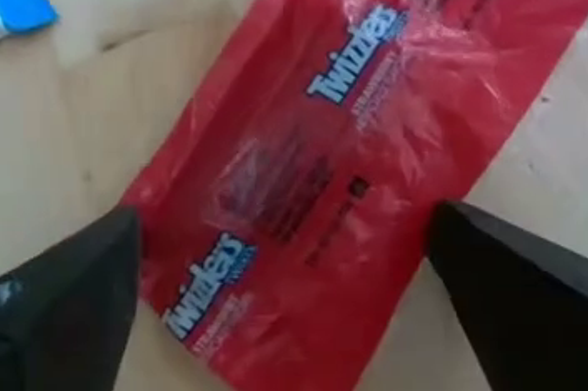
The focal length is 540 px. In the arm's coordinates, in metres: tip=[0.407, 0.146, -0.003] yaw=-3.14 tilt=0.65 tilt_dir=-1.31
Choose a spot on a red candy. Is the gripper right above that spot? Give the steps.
Red candy: at (363, 130)
Where the gripper would land: (307, 233)
Error right in the picture ~ 0.012 m
Error up in the picture ~ 0.019 m
Picture right, in the arm's axes = (cos(yaw), sin(yaw)) = (cos(-3.14), sin(-3.14)) = (-1.000, -0.002)
Picture up, in the arm's axes = (-sin(yaw), cos(yaw)) = (0.002, -1.000)
Move = error right * picture right + error up * picture up = 0.012 * (-1.000, -0.002) + 0.019 * (0.002, -1.000) = (-0.012, -0.019) m
New position = tip + move = (0.407, 0.146) + (-0.012, -0.019) = (0.395, 0.127) m
Distance to move = sqrt((-0.012)**2 + (-0.019)**2) = 0.022 m
Lined up (within 0.02 m)? 0.022 >= 0.02, so no
